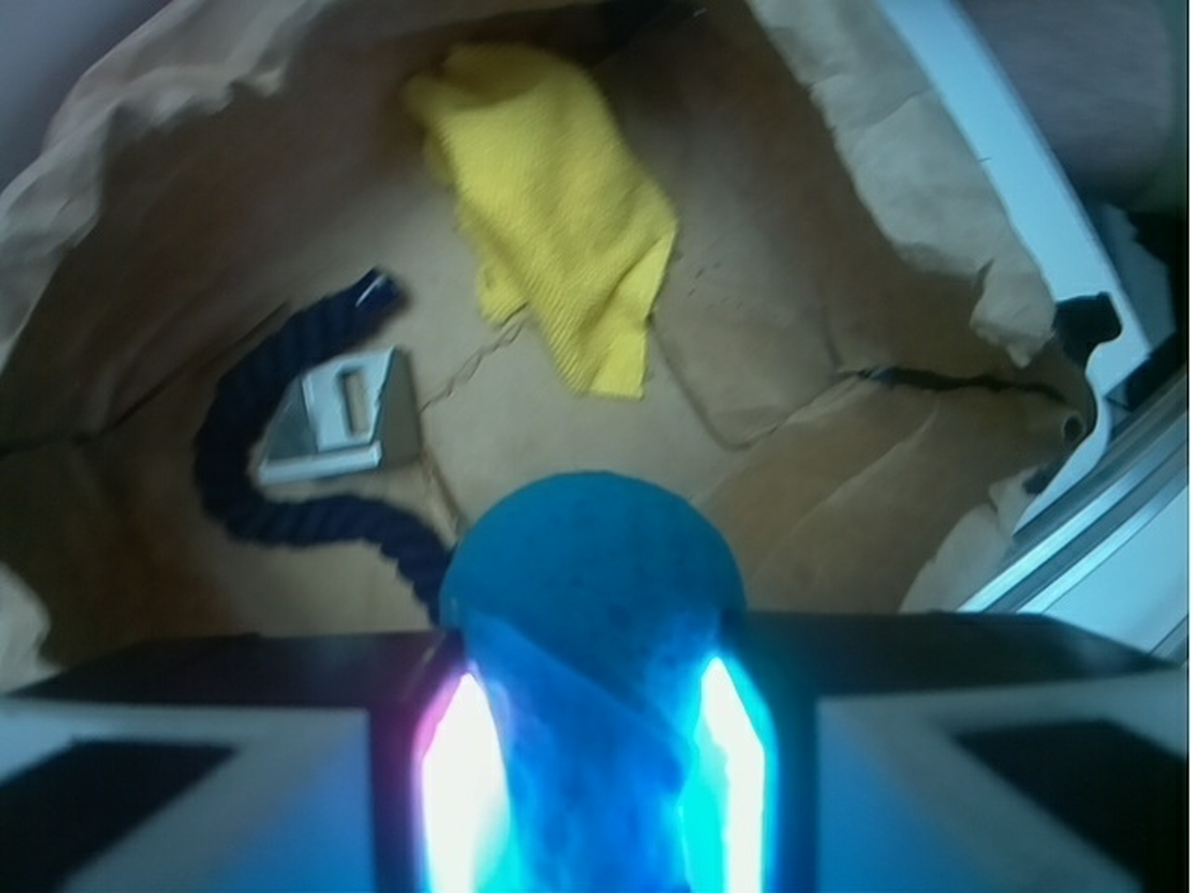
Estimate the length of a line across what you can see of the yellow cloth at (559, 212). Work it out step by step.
Physical size ~ 13.3 cm
Edges: (498, 45), (628, 398)
Size in pixels = sqrt((628 - 498)**2 + (398 - 45)**2) = 376 px
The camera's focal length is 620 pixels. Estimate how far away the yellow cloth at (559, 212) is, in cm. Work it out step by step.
Depth = focal length * physical size / size in pixels = 620 * 13.3 / 376 = 21.9 cm
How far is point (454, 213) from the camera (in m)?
0.238
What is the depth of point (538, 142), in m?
0.189
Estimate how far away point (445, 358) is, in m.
0.245
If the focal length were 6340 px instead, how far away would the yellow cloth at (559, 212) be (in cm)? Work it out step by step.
Depth = focal length * physical size / size in pixels = 6340 * 13.3 / 376 = 224.3 cm
